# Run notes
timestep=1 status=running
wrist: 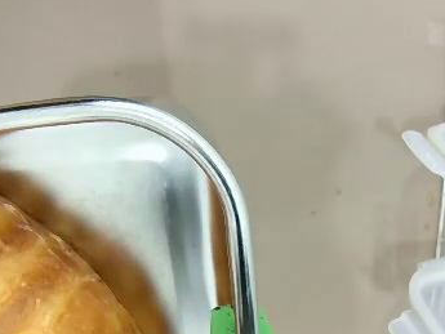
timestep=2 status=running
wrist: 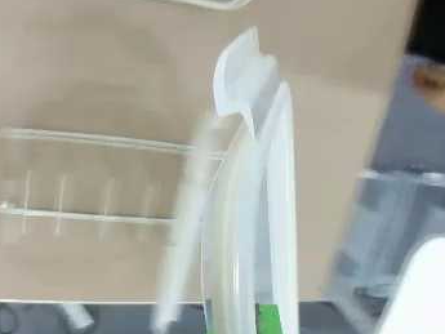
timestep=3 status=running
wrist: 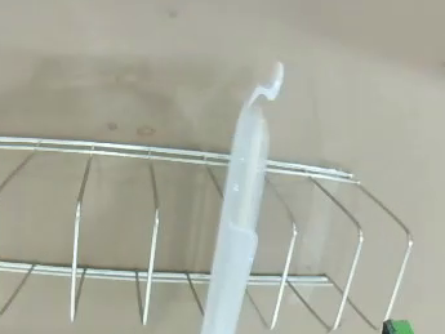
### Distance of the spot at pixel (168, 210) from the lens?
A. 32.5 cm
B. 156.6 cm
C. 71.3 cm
A

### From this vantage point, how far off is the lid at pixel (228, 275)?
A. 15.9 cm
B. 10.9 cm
A

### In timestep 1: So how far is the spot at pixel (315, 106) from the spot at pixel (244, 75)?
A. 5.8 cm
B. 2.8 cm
A

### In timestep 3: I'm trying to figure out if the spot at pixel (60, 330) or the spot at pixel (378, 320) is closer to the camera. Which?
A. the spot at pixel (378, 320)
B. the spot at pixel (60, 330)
B

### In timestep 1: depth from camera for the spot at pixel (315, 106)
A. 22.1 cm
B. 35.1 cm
B

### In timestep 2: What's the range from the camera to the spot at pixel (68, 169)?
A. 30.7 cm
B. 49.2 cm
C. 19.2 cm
B

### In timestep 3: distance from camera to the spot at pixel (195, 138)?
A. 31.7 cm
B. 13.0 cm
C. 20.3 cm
A

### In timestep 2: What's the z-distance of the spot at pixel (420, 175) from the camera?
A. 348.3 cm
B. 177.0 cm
B

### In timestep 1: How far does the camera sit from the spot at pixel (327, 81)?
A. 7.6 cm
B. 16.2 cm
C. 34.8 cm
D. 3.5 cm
C

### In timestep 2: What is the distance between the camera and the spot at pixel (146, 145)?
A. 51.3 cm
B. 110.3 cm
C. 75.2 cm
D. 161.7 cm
A

